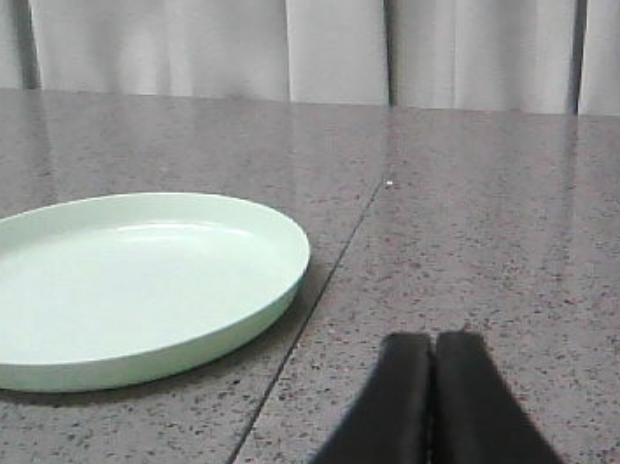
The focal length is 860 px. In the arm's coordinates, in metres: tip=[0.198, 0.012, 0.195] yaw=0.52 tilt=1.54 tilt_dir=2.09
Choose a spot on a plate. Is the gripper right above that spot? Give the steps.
Plate: at (104, 286)
Spot straight below the gripper: below the picture
Offset right in the picture: about -0.158 m
Offset up in the picture: about 0.273 m
Picture right, in the arm's axes = (cos(yaw), sin(yaw)) = (cos(0.52), sin(0.52)) = (0.868, 0.497)
Picture up, in the arm's axes = (-sin(yaw), cos(yaw)) = (-0.497, 0.868)
Move = offset right * picture right + offset up * picture up = -0.158 * (0.868, 0.497) + 0.273 * (-0.497, 0.868) = (-0.273, 0.158) m
Target = tip + move = (0.198, 0.012) + (-0.273, 0.158) = (-0.075, 0.170) m
Distance to move = sqrt((-0.273)^2 + 0.158^2) = 0.315 m
Lined up (within 0.02 m)? 0.315 >= 0.02, so no
